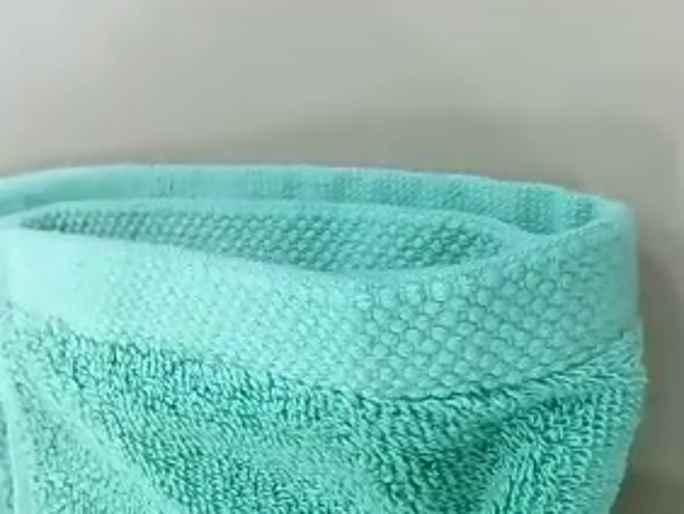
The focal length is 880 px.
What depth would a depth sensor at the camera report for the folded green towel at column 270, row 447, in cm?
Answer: Roughly 14.2 cm from the viewpoint.
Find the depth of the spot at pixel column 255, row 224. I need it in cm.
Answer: Approximately 16.2 cm.
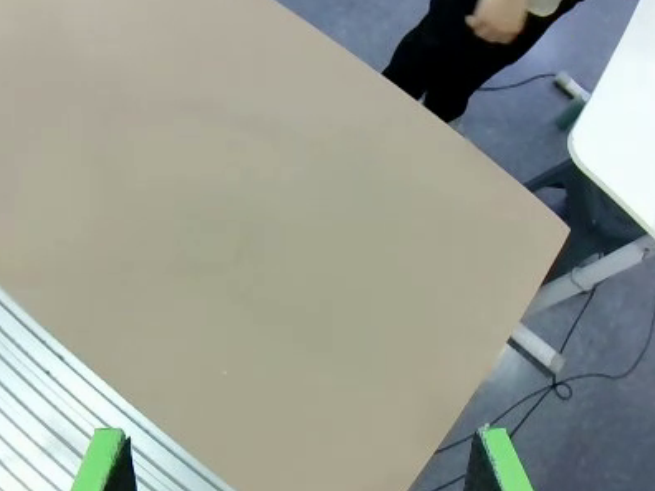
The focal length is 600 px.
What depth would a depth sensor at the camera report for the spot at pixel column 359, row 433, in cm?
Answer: Roughly 72.1 cm from the viewpoint.
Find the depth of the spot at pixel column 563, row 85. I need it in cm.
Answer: Approximately 212.8 cm.
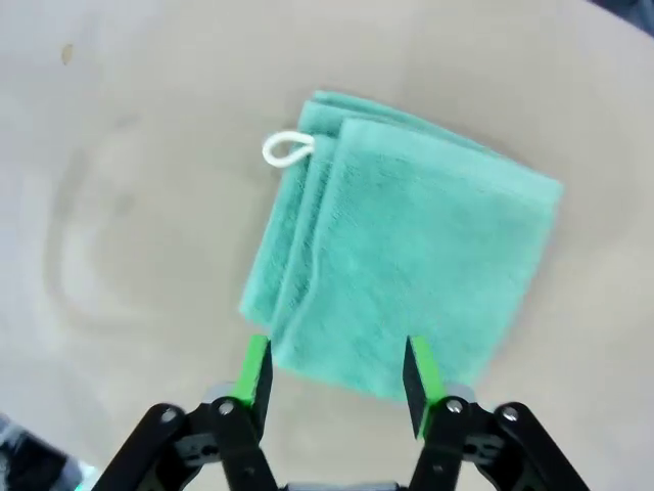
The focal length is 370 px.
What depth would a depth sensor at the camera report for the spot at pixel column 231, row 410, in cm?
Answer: Roughly 9.6 cm from the viewpoint.
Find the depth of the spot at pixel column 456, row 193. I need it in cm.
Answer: Approximately 21.1 cm.
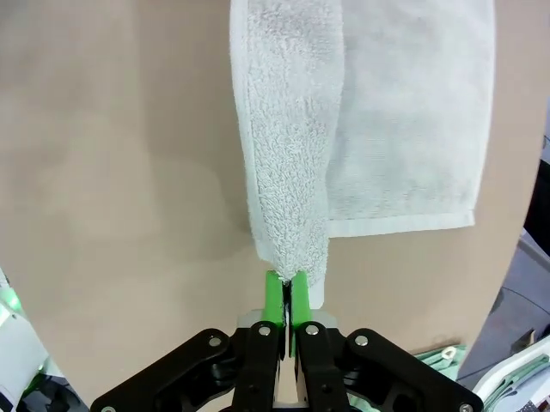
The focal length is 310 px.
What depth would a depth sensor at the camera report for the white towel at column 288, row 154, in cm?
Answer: Roughly 13.2 cm from the viewpoint.
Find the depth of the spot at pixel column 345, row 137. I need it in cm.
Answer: Approximately 22.8 cm.
